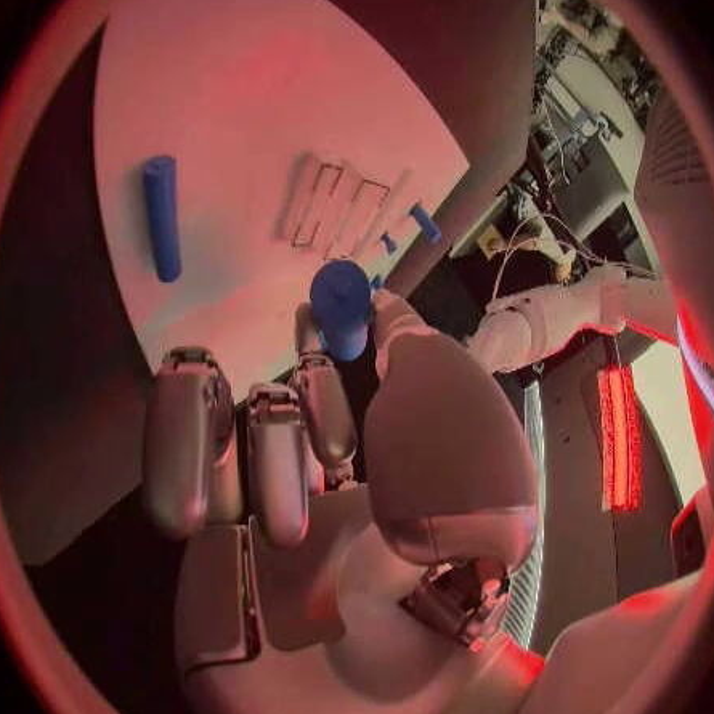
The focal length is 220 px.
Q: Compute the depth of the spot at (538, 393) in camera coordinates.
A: Approximately 254 cm.
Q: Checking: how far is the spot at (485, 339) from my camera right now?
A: Close to 28 cm.
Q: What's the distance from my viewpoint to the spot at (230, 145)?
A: Roughly 7 cm.
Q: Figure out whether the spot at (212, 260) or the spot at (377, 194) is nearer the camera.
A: The spot at (212, 260) is closer.
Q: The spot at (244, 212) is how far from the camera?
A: Depth: 11 cm.
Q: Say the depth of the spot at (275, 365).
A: Approximately 33 cm.
